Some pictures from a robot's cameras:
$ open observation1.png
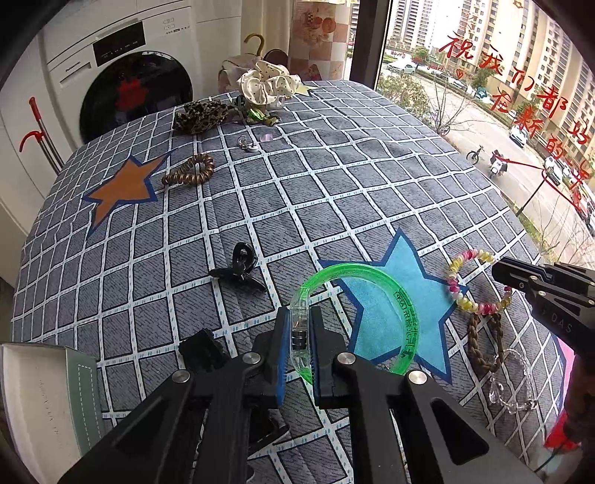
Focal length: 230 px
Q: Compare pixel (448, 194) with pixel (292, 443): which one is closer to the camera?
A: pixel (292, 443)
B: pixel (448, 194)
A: A
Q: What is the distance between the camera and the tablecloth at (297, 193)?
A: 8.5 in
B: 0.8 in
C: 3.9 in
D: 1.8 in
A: A
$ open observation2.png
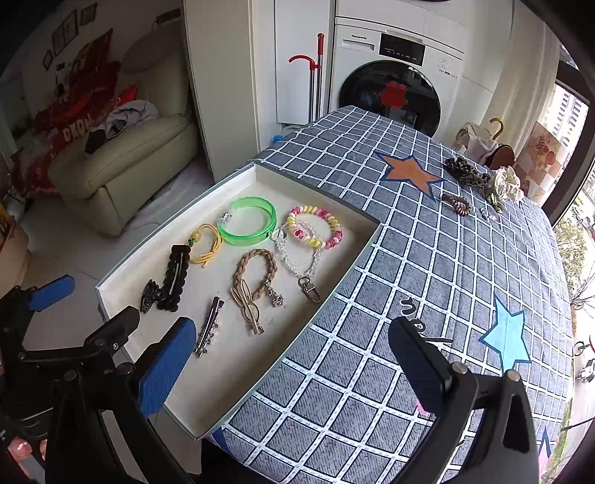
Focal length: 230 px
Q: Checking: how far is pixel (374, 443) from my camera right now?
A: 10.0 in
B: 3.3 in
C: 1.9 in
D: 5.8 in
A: D
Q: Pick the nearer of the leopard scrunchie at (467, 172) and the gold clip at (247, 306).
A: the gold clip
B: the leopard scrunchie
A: A
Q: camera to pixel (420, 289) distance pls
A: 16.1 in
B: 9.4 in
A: B
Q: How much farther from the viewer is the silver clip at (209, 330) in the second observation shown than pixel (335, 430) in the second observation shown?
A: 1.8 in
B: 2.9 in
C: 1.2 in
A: A
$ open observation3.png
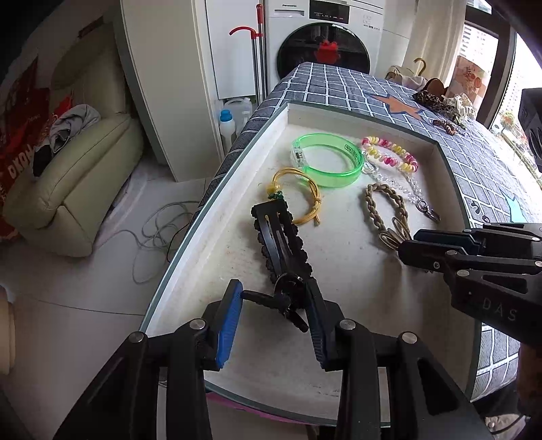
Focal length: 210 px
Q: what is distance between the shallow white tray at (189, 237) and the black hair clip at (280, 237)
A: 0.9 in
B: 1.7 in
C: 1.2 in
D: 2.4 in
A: D
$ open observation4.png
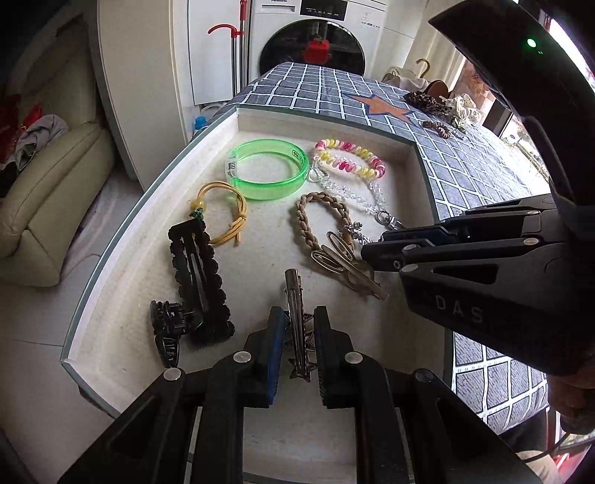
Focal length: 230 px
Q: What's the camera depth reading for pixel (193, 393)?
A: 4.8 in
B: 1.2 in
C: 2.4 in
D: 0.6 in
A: C
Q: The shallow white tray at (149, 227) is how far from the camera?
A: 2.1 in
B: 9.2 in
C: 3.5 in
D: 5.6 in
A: D
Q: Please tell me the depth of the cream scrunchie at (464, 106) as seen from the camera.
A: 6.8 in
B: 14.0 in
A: B
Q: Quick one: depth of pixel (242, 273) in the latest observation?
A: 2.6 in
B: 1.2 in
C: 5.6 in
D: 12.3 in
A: C
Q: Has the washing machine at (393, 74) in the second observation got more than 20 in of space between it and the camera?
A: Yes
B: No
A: A
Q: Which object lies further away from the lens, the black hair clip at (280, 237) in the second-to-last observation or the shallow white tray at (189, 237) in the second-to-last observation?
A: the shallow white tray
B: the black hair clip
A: B
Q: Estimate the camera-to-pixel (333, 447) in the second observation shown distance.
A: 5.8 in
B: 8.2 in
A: A
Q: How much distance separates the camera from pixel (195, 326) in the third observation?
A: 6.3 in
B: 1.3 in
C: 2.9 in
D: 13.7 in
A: C
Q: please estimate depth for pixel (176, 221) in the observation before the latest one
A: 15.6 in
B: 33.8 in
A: B
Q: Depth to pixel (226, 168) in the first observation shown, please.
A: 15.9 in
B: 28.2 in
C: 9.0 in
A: C
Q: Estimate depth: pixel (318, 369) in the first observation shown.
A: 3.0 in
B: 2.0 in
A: A
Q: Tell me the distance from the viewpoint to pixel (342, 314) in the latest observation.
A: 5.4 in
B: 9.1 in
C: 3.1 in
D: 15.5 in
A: A
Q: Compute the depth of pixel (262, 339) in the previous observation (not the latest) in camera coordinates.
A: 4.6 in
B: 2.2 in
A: A
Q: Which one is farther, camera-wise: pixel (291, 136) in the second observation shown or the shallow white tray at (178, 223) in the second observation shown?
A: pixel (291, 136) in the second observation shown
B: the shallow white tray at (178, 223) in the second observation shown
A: A
